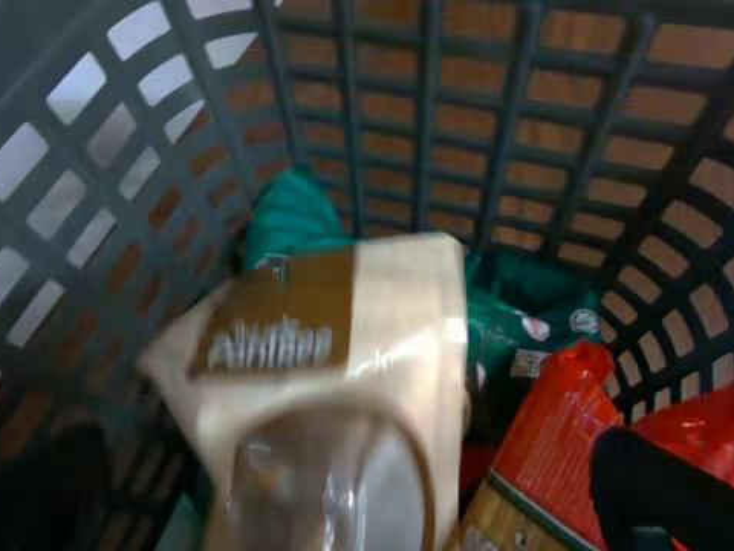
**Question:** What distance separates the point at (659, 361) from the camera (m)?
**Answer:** The point at (659, 361) sits about 0.240 meters away.

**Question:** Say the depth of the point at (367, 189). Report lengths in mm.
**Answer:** That's 255 millimeters.

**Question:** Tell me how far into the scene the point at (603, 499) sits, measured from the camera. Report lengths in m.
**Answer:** 0.092 meters from the camera.

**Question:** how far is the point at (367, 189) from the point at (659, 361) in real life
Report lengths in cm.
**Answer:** I'd say 16.4 centimeters.

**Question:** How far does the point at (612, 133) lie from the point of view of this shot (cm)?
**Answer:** 18.8 centimeters, roughly.

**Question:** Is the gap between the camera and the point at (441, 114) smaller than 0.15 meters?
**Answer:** Nope.

